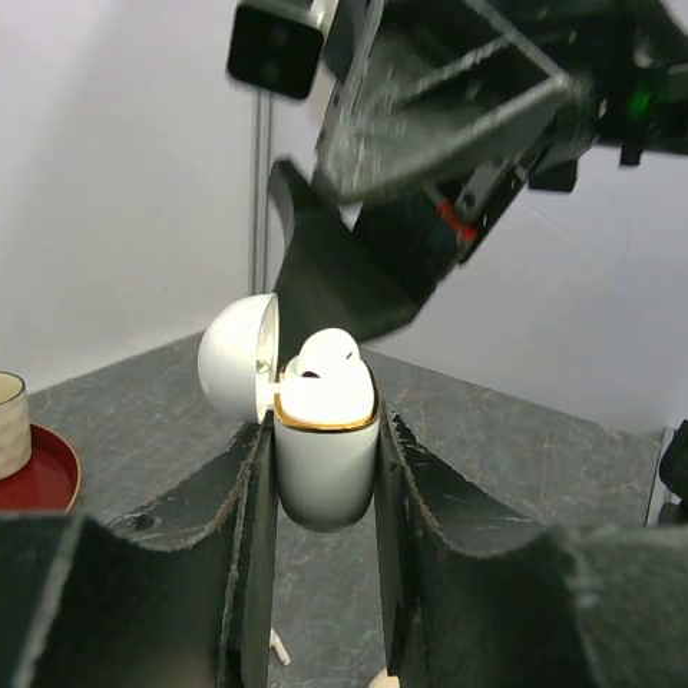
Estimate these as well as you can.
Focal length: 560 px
| fingertip approach offset of the white earbud seen at 331,351 | 6 mm |
| the lid seen at 235,360 L/R of the fingertips | left |
| the case seen at 326,456 fingertip range | 28 mm |
